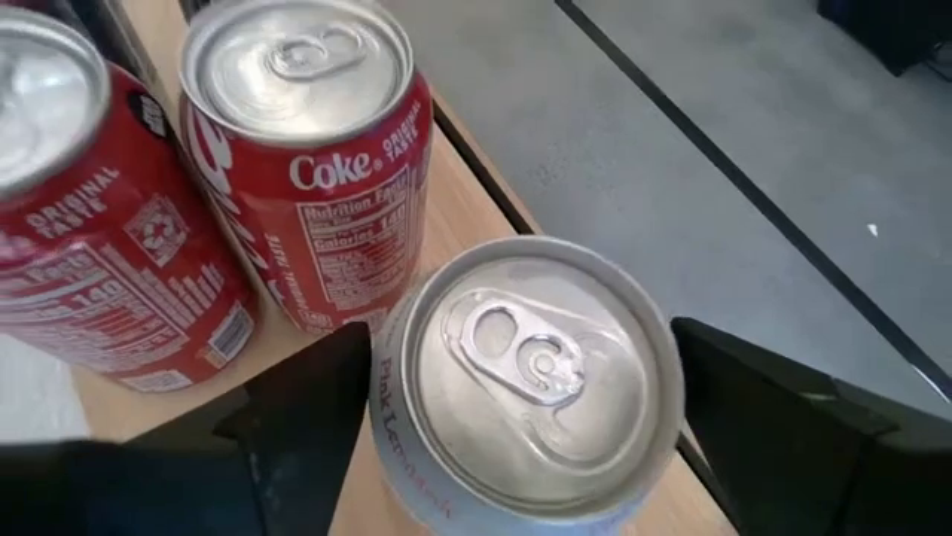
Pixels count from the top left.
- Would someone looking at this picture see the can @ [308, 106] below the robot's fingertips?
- no
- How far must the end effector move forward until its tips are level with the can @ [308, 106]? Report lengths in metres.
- 0.015 m
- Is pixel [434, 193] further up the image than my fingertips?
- yes
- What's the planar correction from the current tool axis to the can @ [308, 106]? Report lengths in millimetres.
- 47 mm to the left / 52 mm up
